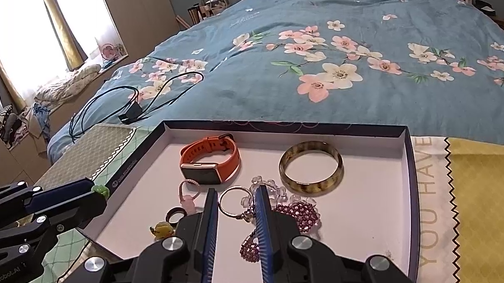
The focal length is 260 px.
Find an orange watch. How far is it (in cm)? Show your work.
Pixel: (204, 172)
Edge pixels: (180, 166), (239, 156)
Size in the image = sqrt((239 - 180)^2 + (166 - 156)^2) = 60 px
True size: about 6.2 cm
Distance from the camera = focal length * true size / size in the image = 260 * 6.2 / 60 = 26.9 cm
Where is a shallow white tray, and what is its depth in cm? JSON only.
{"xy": [368, 213], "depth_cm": 18.1}
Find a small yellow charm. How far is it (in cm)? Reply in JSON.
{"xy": [162, 230], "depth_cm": 21.4}
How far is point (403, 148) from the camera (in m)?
0.20
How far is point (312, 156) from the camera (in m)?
0.25
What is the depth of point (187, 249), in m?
0.08
